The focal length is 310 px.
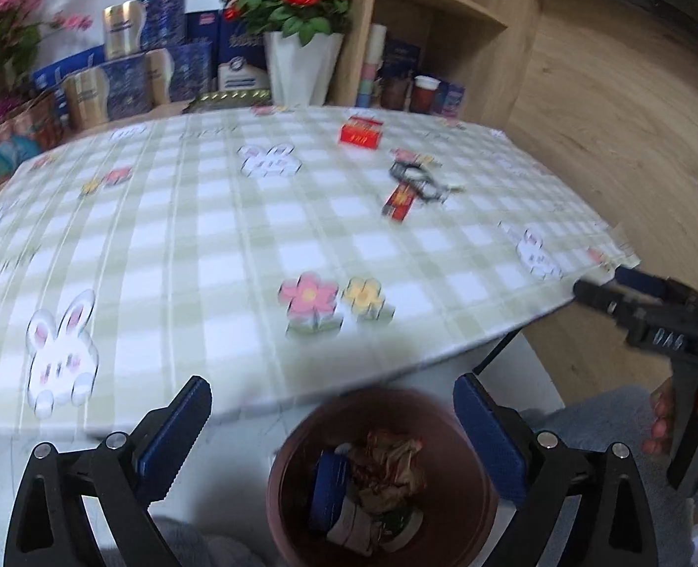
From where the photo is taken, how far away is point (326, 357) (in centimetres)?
18.5

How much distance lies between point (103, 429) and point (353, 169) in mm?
363

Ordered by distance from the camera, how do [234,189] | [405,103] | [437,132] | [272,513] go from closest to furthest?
1. [272,513]
2. [234,189]
3. [437,132]
4. [405,103]

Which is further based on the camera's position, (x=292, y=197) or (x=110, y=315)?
(x=292, y=197)

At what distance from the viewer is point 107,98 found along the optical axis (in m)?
0.458

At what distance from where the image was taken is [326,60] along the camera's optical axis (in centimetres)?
52.9

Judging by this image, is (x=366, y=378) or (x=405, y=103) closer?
(x=366, y=378)

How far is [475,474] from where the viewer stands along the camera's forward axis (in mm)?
298

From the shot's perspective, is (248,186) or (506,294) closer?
(506,294)

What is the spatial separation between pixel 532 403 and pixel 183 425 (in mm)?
915

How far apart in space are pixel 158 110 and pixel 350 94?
1.565 feet

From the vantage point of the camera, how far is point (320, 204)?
29.5 cm

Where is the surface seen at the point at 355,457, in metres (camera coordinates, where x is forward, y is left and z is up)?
(0.382, -0.012, -0.247)

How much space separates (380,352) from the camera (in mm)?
195

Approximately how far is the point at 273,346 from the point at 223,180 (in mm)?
213

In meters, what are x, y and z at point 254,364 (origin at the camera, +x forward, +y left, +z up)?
(0.172, 0.056, -0.049)

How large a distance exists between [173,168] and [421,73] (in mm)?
890

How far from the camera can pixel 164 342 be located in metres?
0.167

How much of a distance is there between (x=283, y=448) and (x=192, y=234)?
22.4 cm

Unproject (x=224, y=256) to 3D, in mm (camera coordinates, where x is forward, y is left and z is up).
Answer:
(227, 98, 22)

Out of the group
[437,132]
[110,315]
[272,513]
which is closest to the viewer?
[110,315]

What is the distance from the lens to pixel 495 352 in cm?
68.7

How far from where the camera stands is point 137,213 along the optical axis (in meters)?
0.245
